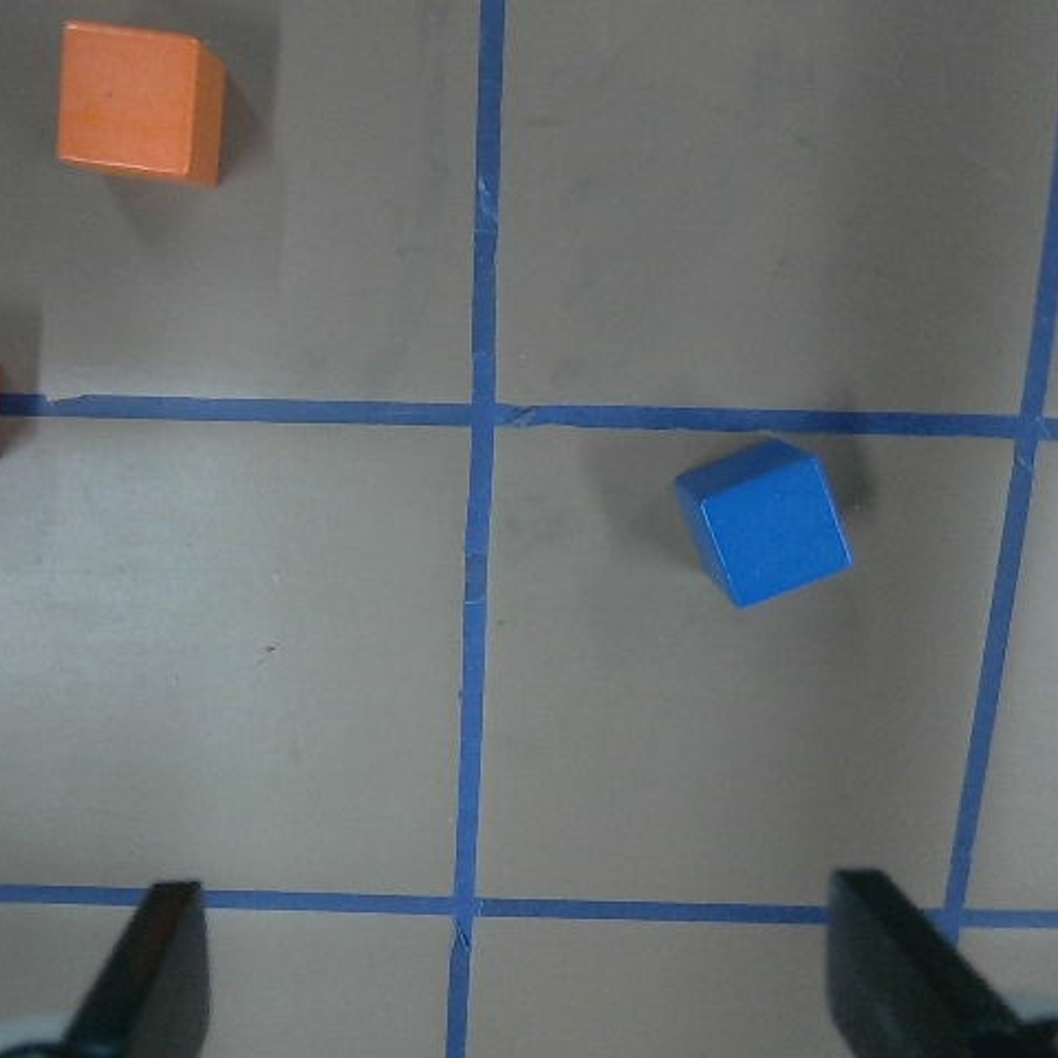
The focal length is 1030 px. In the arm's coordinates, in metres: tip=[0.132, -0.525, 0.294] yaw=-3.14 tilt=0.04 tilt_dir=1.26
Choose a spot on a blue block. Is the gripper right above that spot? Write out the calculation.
Blue block: pixel (761, 512)
Going straight down, the gripper lands at: (471, 556)
Offset right in the image ≈ 0.113 m
Offset up in the image ≈ 0.024 m
Image right, in the arm's axes = (cos(yaw), sin(yaw)) = (cos(-3.14), sin(-3.14)) = (-1.000, -0.002)
Image up, in the arm's axes = (-sin(yaw), cos(yaw)) = (0.002, -1.000)
Move = offset right × image right + offset up × image up = 0.113 × (-1.000, -0.002) + 0.024 × (0.002, -1.000) = (-0.113, -0.024) m
Target = tip + move = (0.132, -0.525) + (-0.113, -0.024) = (0.019, -0.549) m
Distance to move = √((-0.113)² + (-0.024)²) = 0.116 m
Lined up (within 0.02 m)? 0.116 ≥ 0.02, so no
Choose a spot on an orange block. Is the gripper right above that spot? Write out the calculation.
Orange block: pixel (144, 89)
Going straight down, the gripper lands at: (471, 556)
Offset right in the image ≈ -0.117 m
Offset up in the image ≈ 0.185 m
Image right, in the arm's axes = (cos(yaw), sin(yaw)) = (cos(-3.14), sin(-3.14)) = (-1.000, -0.002)
Image up, in the arm's axes = (-sin(yaw), cos(yaw)) = (0.002, -1.000)
Move = offset right × image right + offset up × image up = -0.117 × (-1.000, -0.002) + 0.185 × (0.002, -1.000) = (0.117, -0.185) m
Target = tip + move = (0.132, -0.525) + (0.117, -0.185) = (0.249, -0.710) m
Distance to move = √(0.117² + (-0.185)²) = 0.219 m
Lined up (within 0.02 m)? 0.219 ≥ 0.02, so no
